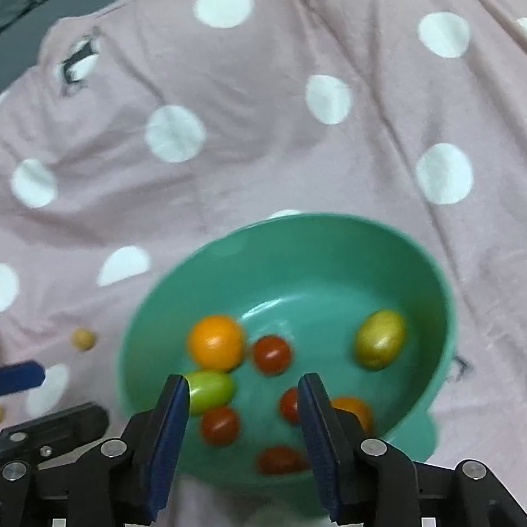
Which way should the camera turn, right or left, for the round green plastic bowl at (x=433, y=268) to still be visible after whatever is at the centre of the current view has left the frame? Right.
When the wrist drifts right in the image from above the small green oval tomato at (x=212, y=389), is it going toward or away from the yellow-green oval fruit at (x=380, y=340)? Toward.
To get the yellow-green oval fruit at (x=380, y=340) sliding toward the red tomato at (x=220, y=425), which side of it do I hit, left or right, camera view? Right.
